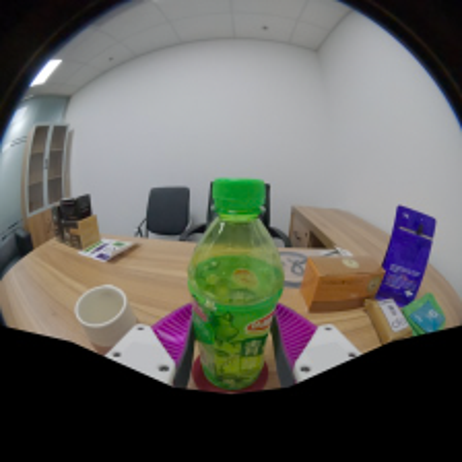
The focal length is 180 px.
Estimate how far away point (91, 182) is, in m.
1.537
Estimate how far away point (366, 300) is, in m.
0.238
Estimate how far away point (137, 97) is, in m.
1.276
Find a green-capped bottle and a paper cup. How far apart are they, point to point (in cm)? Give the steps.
Green-capped bottle: pixel (234, 289), depth ≈ 8.4 cm
Paper cup: pixel (102, 310), depth ≈ 17.1 cm
Gap in the image plane ≈ 18.8 cm
Depth gap = 17.1 - 8.4 = 8.7 cm
Distance = sqrt(gap in the image plane^2 + depth gap^2) = sqrt(18.8^2 + 8.7^2) = 20.7 cm
